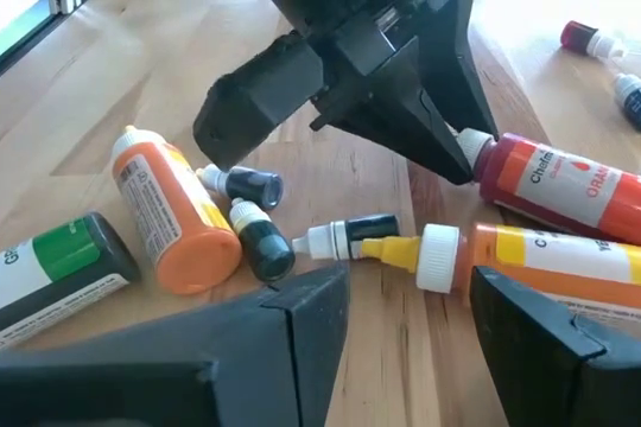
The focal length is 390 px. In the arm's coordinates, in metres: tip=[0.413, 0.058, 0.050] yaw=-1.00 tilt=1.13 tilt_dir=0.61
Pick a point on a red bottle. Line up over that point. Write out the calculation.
Red bottle: at (594, 201)
Where the gripper would land: (417, 360)
Offset right in the image: about 0.077 m
Offset up in the image: about 0.052 m
Image right, in the arm's axes = (cos(yaw), sin(yaw)) = (cos(-1.00), sin(-1.00)) = (0.540, -0.841)
Image up, in the arm's axes = (-sin(yaw), cos(yaw)) = (0.841, 0.540)
Move = offset right * image right + offset up * image up = 0.077 * (0.540, -0.841) + 0.052 * (0.841, 0.540) = (0.085, -0.037) m
Target = tip + move = (0.413, 0.058) + (0.085, -0.037) = (0.498, 0.021) m
Length of the move = sqrt(0.085^2 + (-0.037)^2) = 0.093 m
Lined up already (within 0.02 m)? 0.093 >= 0.02, so no
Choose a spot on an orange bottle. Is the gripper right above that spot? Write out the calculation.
Orange bottle: at (194, 248)
Where the gripper would land: (417, 360)
Offset right in the image: about -0.086 m
Offset up in the image: about 0.034 m
Image right, in the arm's axes = (cos(yaw), sin(yaw)) = (cos(-1.00), sin(-1.00)) = (0.540, -0.841)
Image up, in the arm's axes = (-sin(yaw), cos(yaw)) = (0.841, 0.540)
Move = offset right * image right + offset up * image up = -0.086 * (0.540, -0.841) + 0.034 * (0.841, 0.540) = (-0.018, 0.091) m
Target = tip + move = (0.413, 0.058) + (-0.018, 0.091) = (0.395, 0.149) m
Length of the move = sqrt((-0.018)^2 + 0.091^2) = 0.093 m
Lined up (within 0.02 m)? 0.093 >= 0.02, so no
